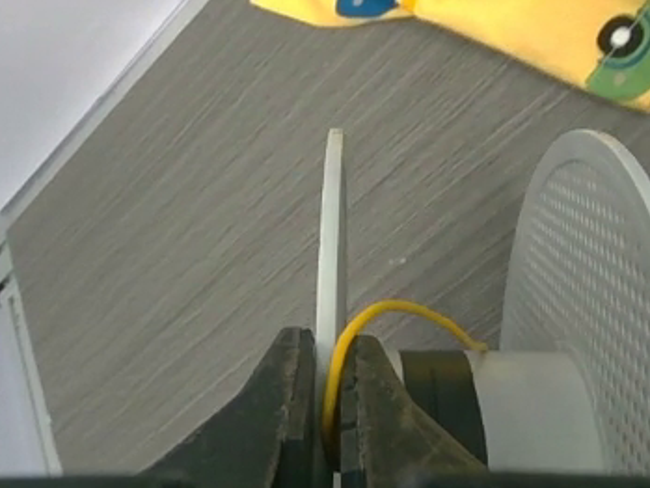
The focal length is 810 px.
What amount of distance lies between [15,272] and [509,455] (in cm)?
48.8

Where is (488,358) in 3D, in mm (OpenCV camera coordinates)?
(42, 29, 206)

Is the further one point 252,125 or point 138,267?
point 138,267

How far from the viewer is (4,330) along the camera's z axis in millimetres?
616

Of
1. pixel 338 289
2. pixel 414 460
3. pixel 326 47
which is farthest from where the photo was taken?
pixel 326 47

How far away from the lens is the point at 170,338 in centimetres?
47.3

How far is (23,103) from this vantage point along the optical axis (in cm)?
56.8

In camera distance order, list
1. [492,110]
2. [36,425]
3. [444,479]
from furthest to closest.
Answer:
[36,425], [492,110], [444,479]

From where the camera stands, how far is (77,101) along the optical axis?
58.2 centimetres

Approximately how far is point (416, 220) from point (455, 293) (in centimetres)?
4.1

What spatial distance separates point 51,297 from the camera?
0.558 metres

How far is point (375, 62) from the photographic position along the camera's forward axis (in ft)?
1.348

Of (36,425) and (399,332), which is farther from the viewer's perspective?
(36,425)

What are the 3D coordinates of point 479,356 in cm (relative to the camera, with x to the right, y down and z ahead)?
(4.0, 2.9, 20.6)

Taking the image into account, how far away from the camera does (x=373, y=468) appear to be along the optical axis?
8.1cm

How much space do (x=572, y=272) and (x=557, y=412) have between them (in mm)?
36

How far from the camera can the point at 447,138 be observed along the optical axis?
1.232 ft

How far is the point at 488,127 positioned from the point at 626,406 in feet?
0.696

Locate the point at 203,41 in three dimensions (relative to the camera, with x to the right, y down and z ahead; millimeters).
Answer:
(-75, -125, 501)

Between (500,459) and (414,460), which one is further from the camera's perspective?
(500,459)

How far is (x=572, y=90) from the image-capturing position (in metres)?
0.340

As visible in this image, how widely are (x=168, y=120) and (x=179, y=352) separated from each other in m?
0.148

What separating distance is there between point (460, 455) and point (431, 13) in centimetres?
30.8
